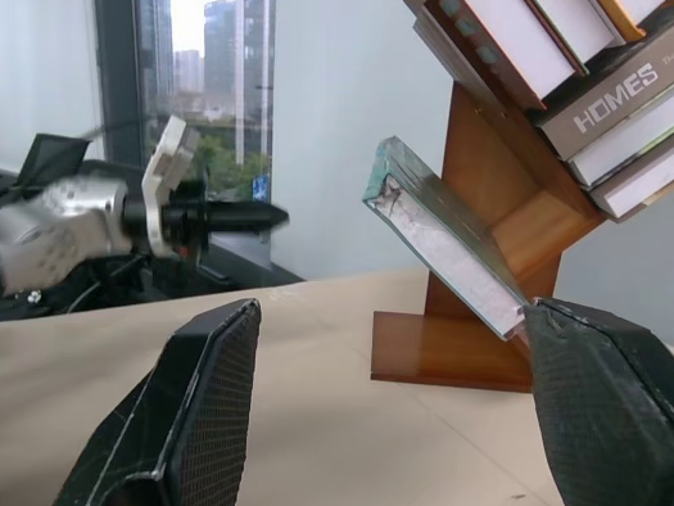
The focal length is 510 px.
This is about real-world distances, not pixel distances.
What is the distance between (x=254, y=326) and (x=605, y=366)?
63 millimetres

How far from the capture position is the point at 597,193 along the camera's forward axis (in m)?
0.406

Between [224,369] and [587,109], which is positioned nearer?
[224,369]

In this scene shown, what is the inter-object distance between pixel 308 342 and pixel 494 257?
0.749ft

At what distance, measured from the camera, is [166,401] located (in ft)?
0.219

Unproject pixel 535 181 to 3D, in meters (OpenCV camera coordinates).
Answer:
(0.219, -0.078, 0.553)

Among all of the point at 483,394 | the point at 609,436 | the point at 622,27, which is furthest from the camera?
the point at 483,394

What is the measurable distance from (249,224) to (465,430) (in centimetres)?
25.7

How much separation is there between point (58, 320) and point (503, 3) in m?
0.570

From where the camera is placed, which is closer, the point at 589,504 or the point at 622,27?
the point at 589,504

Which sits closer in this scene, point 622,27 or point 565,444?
point 565,444

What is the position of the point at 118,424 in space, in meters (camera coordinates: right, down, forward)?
(-0.028, 0.022, 0.065)

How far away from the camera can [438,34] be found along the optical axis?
0.429 meters

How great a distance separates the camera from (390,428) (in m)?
0.416

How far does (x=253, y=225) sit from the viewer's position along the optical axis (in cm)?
45.8

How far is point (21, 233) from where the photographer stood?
0.371m

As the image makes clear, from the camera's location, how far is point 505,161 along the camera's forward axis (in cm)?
56.5

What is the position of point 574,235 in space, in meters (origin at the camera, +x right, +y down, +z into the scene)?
(0.209, -0.015, 0.439)

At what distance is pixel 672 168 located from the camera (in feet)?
1.286

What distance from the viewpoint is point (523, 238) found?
19.51 inches

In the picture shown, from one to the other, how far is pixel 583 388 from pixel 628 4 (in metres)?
0.341

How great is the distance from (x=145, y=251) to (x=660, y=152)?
1.432 feet

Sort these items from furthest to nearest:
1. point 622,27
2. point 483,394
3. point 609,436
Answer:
point 483,394 > point 622,27 > point 609,436
